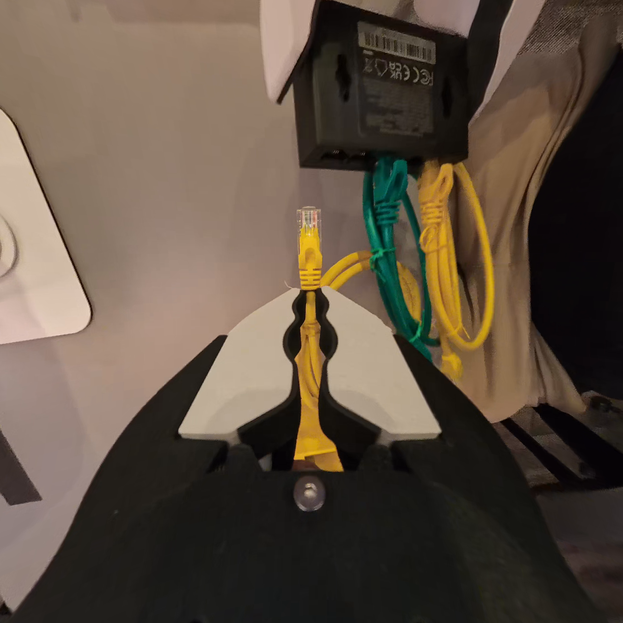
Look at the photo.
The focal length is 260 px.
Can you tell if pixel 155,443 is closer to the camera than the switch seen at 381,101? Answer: yes
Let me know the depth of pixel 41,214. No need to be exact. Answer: approximately 0.26 meters
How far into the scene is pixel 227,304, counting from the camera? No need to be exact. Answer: approximately 0.30 meters
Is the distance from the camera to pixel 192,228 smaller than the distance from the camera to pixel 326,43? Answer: no
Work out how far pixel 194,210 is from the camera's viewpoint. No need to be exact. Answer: approximately 0.27 meters
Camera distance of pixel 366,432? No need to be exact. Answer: approximately 0.06 meters
